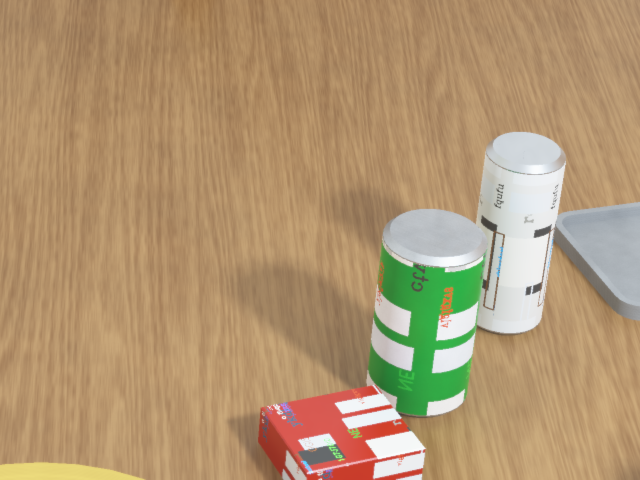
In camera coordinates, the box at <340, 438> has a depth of 1.38 m.
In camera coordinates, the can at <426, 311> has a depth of 1.40 m.
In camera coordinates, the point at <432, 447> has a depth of 1.42 m.
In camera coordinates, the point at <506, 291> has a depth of 1.51 m.
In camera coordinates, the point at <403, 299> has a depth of 1.40 m.
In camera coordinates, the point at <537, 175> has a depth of 1.47 m.
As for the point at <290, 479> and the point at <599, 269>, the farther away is the point at <599, 269>.
